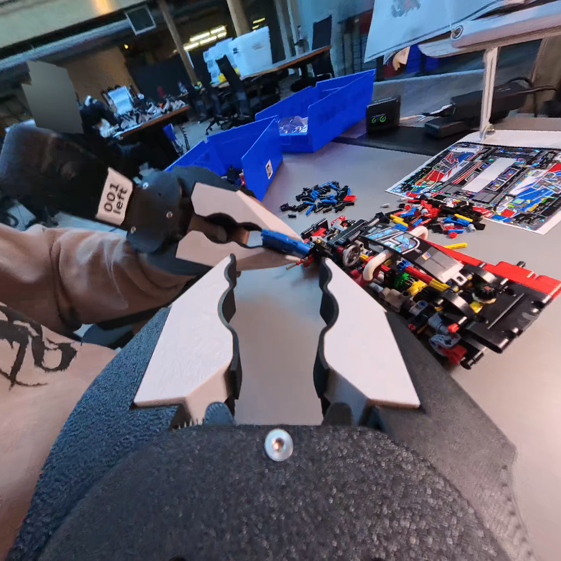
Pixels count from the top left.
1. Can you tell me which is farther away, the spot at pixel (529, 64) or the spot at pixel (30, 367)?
The spot at pixel (529, 64).
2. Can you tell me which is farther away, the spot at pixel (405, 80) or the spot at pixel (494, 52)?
The spot at pixel (405, 80).
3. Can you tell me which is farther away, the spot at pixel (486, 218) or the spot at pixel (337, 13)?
The spot at pixel (337, 13).
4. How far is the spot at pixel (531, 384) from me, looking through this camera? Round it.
~17 centimetres.
